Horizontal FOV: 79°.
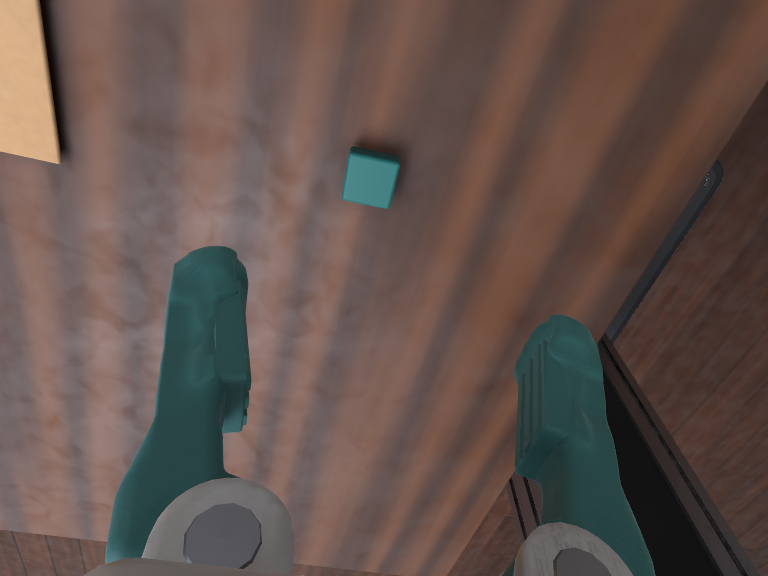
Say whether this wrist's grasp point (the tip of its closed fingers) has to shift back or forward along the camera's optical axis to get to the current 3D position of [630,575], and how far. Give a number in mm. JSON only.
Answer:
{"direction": "back", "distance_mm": 55}

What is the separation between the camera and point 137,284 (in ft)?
0.933

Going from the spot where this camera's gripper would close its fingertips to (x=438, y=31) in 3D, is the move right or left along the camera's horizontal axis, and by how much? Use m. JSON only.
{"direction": "right", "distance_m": 0.023}

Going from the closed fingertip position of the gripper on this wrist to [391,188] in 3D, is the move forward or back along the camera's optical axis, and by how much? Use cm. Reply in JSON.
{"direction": "forward", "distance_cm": 11.5}

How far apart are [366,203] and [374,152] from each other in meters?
0.026

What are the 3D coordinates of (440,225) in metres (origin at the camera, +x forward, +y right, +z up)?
(0.264, 0.032, 0.035)

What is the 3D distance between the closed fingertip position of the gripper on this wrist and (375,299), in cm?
16.9

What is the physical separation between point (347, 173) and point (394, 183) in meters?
0.024

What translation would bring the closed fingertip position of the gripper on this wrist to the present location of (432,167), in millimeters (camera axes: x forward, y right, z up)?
(122, 24, 70)

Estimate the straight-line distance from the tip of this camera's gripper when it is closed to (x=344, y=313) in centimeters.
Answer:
17.7

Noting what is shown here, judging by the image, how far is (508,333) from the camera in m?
0.308

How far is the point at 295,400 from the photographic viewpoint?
341 mm

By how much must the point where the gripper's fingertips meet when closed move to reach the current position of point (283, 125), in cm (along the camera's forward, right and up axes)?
(11.0, -5.2, 8.8)

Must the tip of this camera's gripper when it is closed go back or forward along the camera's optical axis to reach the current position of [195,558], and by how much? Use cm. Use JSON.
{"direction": "back", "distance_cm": 6.7}

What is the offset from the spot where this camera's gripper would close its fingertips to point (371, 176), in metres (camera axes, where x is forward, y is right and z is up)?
(0.111, -0.008, 0.063)

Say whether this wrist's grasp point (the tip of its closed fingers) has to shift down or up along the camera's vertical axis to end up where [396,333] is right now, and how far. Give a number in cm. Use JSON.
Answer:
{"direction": "down", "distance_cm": 2.3}

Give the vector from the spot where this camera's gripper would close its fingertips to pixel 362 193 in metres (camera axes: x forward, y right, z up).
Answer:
(0.116, -0.013, 0.055)

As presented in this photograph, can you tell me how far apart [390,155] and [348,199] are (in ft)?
0.101

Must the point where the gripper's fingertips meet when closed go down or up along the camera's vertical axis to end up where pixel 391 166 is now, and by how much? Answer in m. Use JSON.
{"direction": "up", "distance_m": 0.067}

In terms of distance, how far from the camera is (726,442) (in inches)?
59.73
